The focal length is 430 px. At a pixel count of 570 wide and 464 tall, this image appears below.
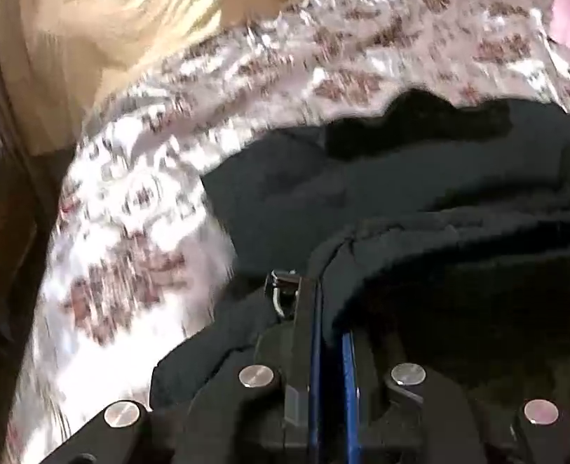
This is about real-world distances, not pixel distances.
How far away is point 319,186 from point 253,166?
10.7cm

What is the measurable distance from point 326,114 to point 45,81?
1.04m

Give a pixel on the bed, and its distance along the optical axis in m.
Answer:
(137, 197), 0.589 m

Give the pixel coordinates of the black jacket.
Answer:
[473,197]

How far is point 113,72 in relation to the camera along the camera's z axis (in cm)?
121.6

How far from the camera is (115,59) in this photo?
1211 mm

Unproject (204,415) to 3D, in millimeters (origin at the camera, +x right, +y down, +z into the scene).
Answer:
(-14, 32, 70)

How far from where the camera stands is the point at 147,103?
2.732 feet

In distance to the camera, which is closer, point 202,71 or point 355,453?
point 355,453

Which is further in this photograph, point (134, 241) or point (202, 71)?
point (202, 71)

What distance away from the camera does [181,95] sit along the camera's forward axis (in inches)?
32.01

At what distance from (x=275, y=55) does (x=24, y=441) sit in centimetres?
93.4

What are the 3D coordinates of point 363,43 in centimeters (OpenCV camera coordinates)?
(18.8, -45.9, 97.1)

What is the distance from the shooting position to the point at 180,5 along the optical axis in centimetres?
124.9

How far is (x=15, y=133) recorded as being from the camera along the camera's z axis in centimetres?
124.4

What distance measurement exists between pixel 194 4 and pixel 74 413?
1297 millimetres

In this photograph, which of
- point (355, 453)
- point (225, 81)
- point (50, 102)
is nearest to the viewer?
point (355, 453)

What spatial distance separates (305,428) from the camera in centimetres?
6.8

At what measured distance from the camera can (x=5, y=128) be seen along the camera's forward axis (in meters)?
1.15
